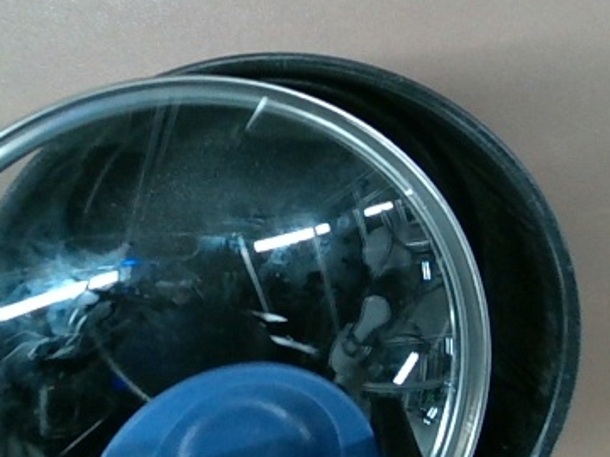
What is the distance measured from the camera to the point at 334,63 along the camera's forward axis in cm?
18.0

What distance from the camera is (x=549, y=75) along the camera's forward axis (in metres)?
0.257

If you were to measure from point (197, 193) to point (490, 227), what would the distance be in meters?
0.092

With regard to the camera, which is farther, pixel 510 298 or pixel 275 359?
pixel 510 298

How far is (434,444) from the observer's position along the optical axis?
184 millimetres

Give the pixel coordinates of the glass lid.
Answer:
(156, 275)

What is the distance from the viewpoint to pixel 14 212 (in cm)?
16.2

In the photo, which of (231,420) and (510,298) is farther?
(510,298)

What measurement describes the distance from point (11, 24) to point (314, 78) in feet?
0.412

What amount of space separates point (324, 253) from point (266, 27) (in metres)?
0.107

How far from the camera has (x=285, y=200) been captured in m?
0.172

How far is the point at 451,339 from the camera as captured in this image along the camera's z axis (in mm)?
183

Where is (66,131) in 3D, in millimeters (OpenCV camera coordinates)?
(-58, -24, 158)

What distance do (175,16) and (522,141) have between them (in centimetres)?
14.5

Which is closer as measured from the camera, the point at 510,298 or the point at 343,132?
the point at 343,132

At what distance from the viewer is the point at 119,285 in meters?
0.166

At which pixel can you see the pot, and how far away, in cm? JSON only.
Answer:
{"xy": [521, 275], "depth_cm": 20.4}

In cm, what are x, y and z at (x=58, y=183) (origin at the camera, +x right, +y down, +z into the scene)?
(-6.2, -1.1, 16.3)

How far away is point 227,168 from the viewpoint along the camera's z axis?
6.64 inches
